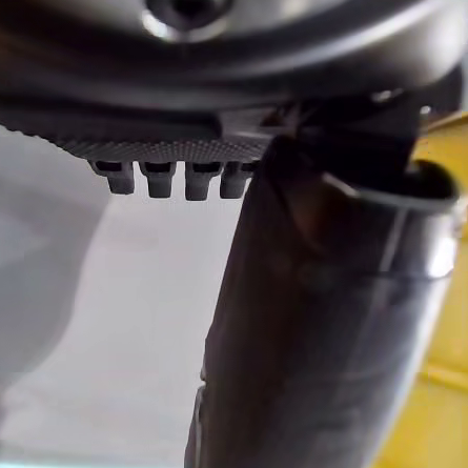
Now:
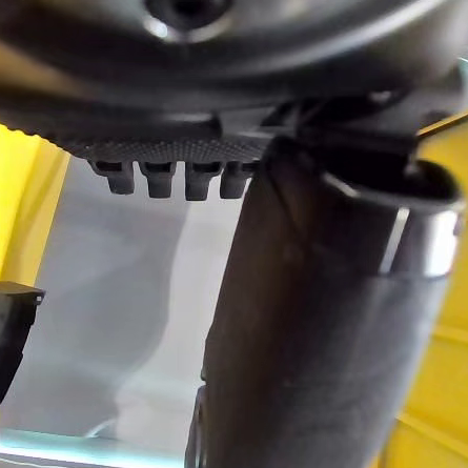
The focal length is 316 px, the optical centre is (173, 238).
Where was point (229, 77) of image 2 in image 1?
on the gripper
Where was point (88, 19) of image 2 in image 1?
on the gripper
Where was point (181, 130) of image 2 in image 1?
on the gripper
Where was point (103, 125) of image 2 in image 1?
on the gripper
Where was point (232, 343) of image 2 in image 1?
on the gripper
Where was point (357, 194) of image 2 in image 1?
on the gripper
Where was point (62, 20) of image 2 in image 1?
on the gripper
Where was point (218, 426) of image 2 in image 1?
on the gripper
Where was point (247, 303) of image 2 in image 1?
on the gripper
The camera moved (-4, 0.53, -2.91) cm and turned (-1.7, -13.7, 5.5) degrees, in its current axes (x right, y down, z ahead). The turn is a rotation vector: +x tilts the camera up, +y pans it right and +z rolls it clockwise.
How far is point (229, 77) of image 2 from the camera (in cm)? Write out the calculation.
In image 1: it moves with the camera, so can't triangulate
Depth by eye ≈ 4.9 cm
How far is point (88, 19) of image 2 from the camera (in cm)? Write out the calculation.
In image 1: it moves with the camera, so can't triangulate
Depth by eye ≈ 4.5 cm
